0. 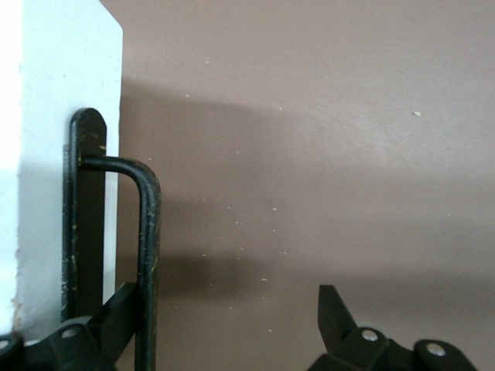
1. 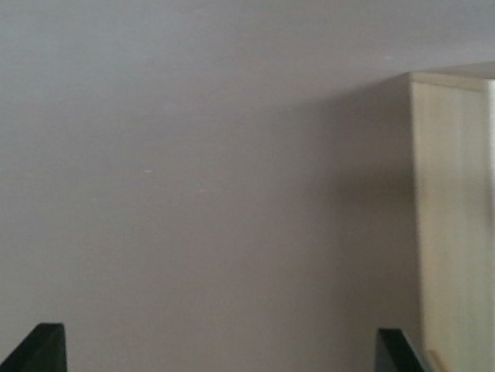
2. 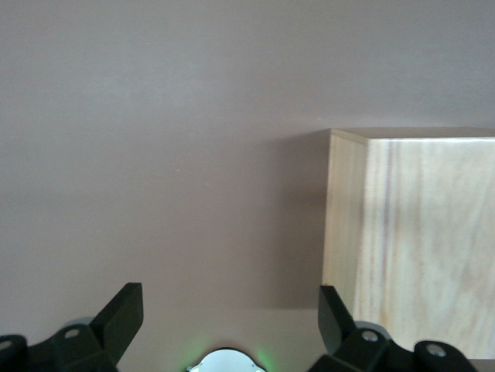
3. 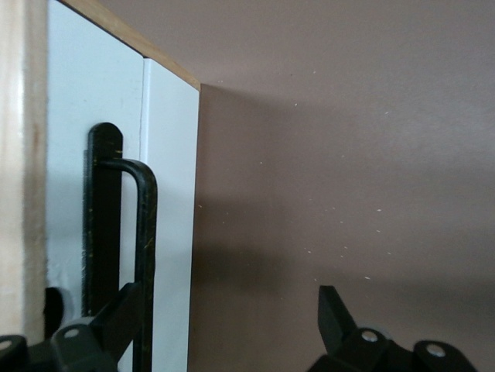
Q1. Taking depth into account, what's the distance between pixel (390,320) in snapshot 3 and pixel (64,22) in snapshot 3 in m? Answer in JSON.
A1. {"answer_m": 0.354}

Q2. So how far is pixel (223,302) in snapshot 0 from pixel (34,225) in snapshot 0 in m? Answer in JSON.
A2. {"answer_m": 0.213}

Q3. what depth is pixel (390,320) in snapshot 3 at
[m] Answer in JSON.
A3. {"answer_m": 0.302}

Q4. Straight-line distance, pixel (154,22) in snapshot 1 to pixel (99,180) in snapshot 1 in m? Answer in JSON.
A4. {"answer_m": 0.190}

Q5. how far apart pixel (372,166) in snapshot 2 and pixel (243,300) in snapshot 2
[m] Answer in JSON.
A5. {"answer_m": 0.440}

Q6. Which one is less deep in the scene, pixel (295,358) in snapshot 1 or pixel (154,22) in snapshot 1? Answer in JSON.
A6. {"answer": "pixel (154,22) in snapshot 1"}

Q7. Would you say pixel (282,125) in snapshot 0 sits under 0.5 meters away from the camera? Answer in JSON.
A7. {"answer": true}

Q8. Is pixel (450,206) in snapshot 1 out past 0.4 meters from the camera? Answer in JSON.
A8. {"answer": true}

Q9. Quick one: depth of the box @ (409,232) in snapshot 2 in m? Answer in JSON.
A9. {"answer_m": 0.411}

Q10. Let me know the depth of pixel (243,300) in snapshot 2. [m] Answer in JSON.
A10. {"answer_m": 0.678}

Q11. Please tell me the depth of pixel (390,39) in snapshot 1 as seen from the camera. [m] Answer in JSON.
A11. {"answer_m": 0.569}

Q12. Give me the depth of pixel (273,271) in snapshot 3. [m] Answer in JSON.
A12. {"answer_m": 0.326}

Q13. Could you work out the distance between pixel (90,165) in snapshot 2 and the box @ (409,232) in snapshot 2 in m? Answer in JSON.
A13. {"answer_m": 0.590}

